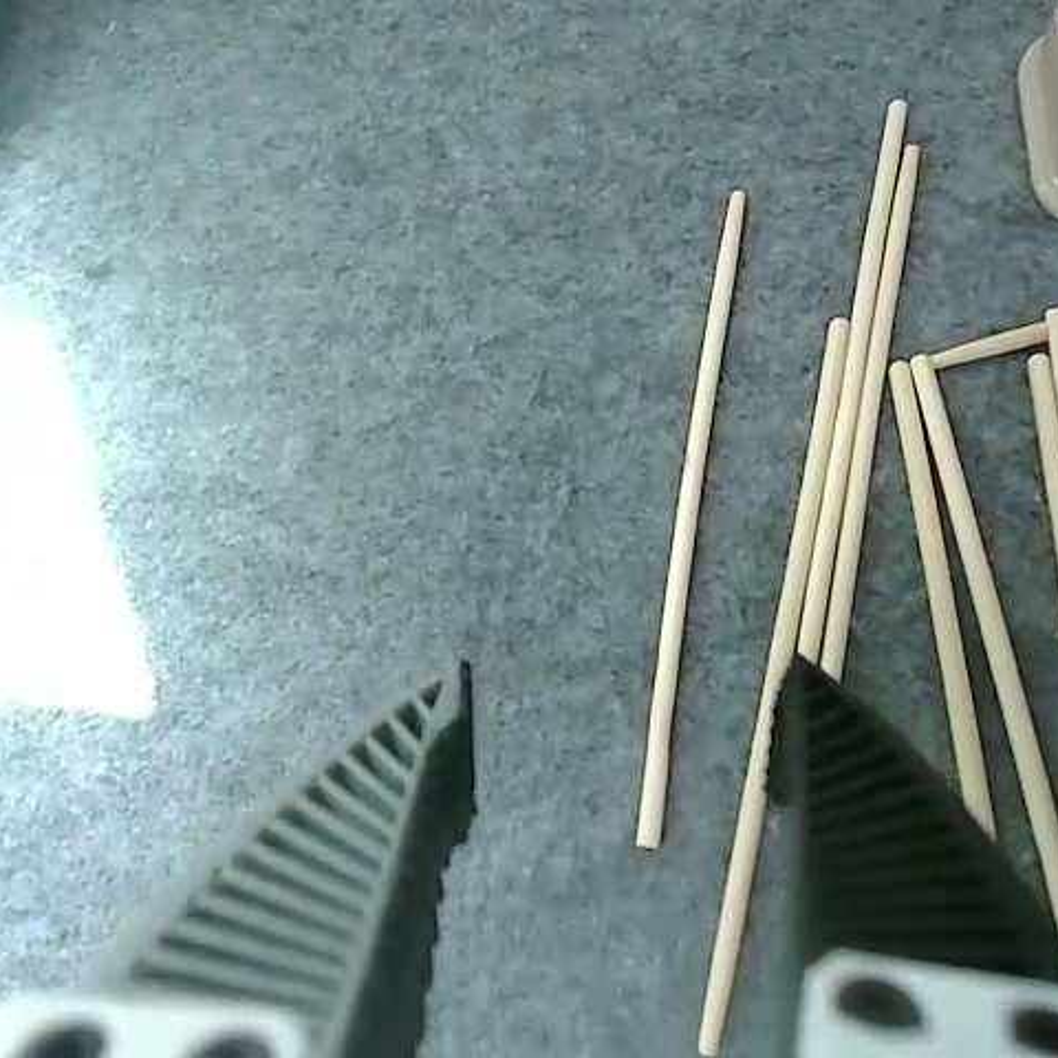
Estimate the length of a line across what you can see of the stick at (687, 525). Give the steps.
Real size ≈ 19.0 cm
Edges: (645, 847), (732, 194)
Apparent size = √((732 - 645)² + (847 - 194)²) = 659 px
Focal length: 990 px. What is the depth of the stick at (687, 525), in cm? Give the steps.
Distance from the camera = focal length · real size / apparent size = 990 · 19.0 / 659 = 28.5 cm
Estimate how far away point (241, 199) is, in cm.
34.0
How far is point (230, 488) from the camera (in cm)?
30.3
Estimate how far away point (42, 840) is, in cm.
27.5
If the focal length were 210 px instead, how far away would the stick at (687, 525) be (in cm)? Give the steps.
Distance from the camera = focal length · real size / apparent size = 210 · 19.0 / 659 = 6.1 cm
